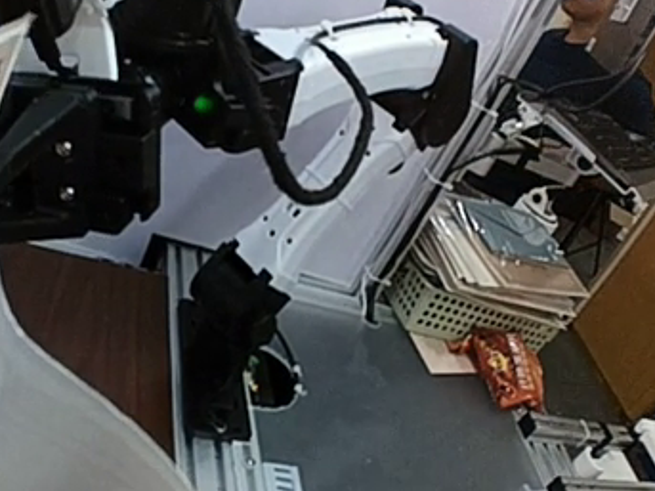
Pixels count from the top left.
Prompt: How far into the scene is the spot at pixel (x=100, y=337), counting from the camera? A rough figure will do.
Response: 64 centimetres

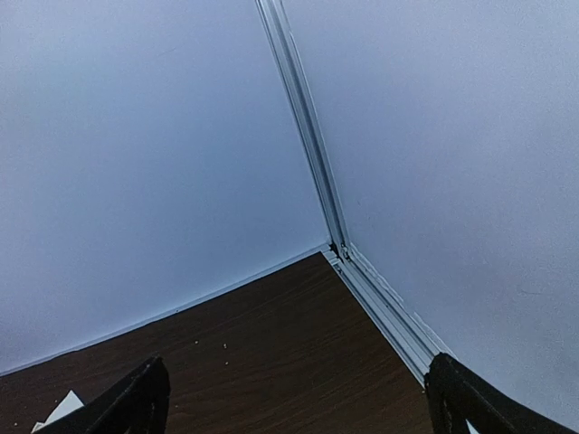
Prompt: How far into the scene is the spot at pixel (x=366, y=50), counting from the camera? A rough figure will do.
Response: 27 centimetres

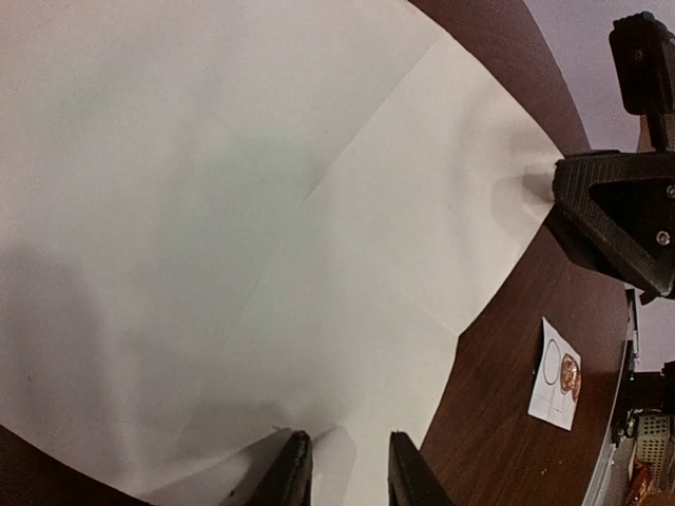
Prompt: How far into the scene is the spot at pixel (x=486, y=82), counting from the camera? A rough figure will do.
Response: 21 centimetres

